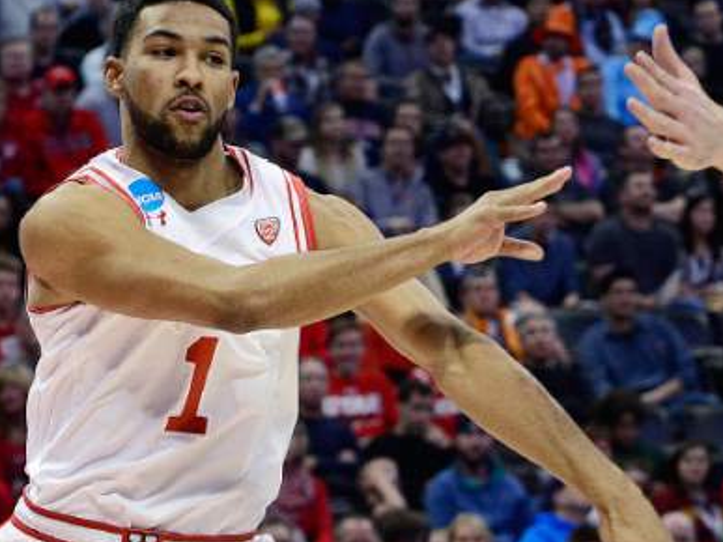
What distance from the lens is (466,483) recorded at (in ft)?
38.5

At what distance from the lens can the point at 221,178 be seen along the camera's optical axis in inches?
210

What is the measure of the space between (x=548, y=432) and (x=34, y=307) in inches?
43.5

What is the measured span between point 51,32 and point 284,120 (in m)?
1.45

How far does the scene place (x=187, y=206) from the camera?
5.27 m

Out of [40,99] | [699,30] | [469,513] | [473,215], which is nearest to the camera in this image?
[473,215]

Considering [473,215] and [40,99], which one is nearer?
[473,215]

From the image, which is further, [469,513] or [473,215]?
[469,513]

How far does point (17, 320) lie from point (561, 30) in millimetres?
5446

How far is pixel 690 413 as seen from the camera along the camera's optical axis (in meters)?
12.7

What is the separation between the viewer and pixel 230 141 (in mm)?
13884

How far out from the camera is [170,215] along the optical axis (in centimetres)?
519

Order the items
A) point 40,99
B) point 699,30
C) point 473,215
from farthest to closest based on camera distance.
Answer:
point 699,30
point 40,99
point 473,215

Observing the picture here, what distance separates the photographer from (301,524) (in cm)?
1115

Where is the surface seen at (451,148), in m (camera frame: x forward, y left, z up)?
(14.04, -0.50, 0.68)

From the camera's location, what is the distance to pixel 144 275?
4.88 m

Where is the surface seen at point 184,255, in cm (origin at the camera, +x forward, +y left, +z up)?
(492, 34, 3)

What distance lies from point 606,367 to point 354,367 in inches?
53.9

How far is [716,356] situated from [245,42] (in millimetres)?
3848

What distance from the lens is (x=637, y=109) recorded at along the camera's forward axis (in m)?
3.83

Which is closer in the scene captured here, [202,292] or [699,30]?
[202,292]

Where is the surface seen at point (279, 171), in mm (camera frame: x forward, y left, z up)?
(5493, 176, 216)

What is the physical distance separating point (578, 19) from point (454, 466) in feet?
18.4
